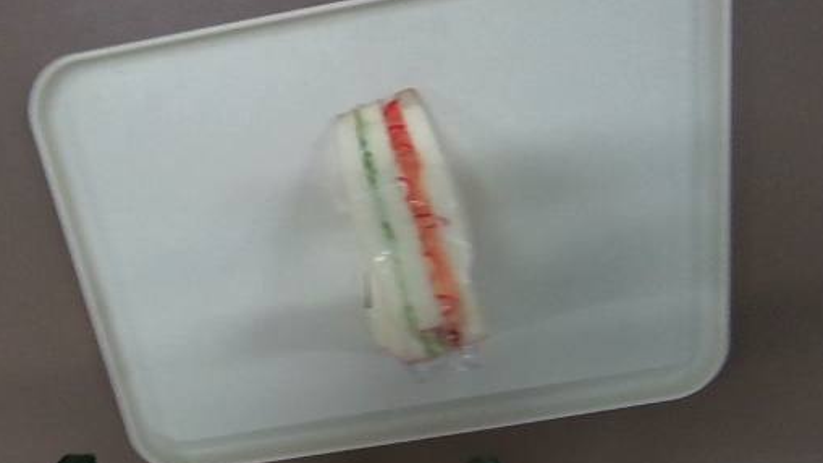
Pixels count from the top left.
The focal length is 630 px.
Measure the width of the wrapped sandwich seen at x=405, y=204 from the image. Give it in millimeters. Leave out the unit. 51
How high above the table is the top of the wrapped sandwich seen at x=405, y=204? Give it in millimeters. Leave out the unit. 101
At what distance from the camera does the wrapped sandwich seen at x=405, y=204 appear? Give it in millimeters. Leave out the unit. 311
